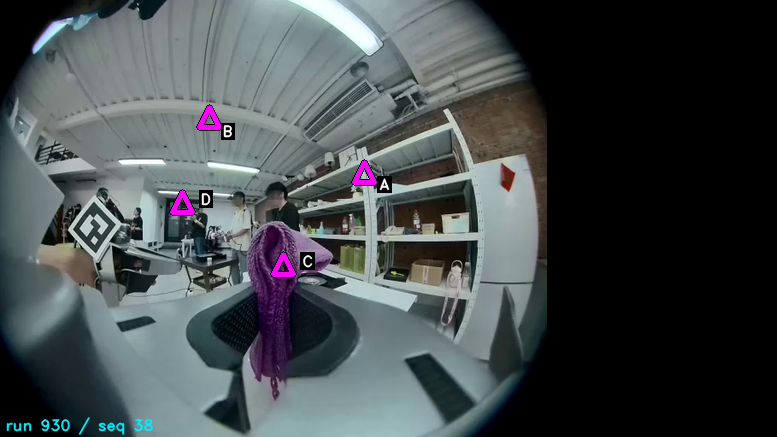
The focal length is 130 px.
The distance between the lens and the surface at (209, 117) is 170 cm.
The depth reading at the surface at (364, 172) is 120 cm.
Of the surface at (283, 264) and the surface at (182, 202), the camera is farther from the surface at (182, 202).
